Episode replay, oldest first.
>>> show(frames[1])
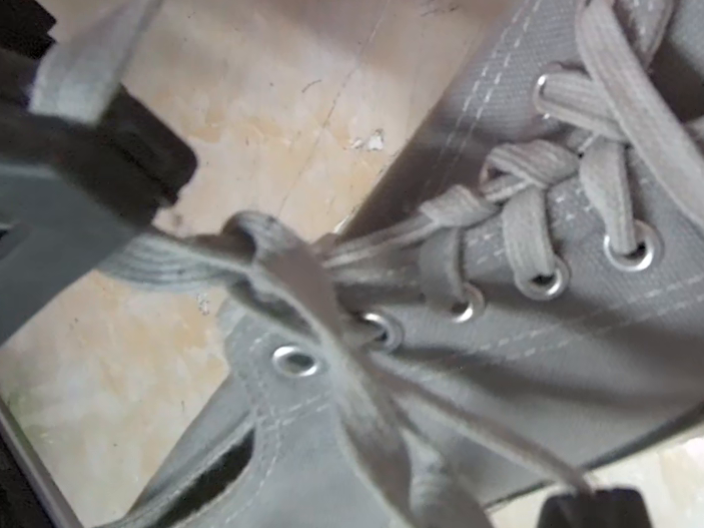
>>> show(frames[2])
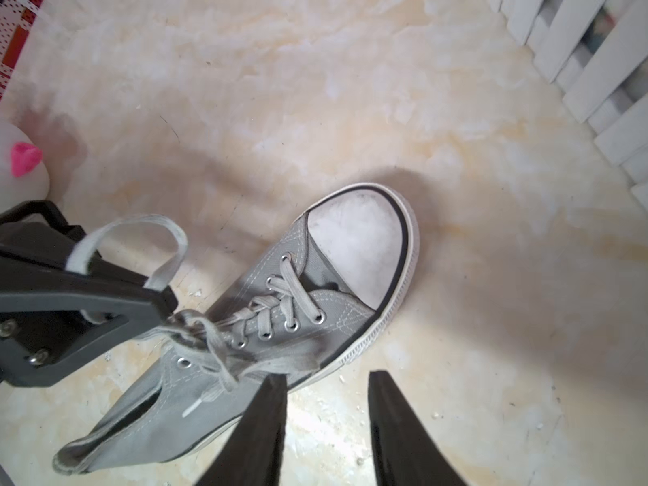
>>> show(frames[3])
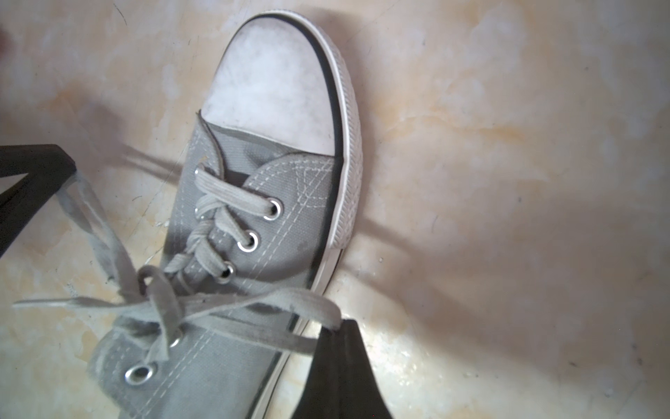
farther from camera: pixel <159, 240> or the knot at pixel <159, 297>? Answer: pixel <159, 240>
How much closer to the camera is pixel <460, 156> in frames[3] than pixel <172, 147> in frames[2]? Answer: 16.6 cm
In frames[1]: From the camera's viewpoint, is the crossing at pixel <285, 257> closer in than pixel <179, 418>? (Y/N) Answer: Y
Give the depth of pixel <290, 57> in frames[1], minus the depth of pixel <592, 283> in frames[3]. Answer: 13.7 cm
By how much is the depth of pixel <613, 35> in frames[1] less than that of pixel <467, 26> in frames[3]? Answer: 2.3 cm
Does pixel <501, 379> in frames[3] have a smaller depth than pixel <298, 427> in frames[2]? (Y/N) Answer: Y
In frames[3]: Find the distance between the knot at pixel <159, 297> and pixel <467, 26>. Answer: 18.1 cm
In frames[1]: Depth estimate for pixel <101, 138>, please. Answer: 10.5 cm
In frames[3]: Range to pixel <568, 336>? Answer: 10.4 cm
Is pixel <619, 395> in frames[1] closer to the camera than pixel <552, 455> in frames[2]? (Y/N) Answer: Y
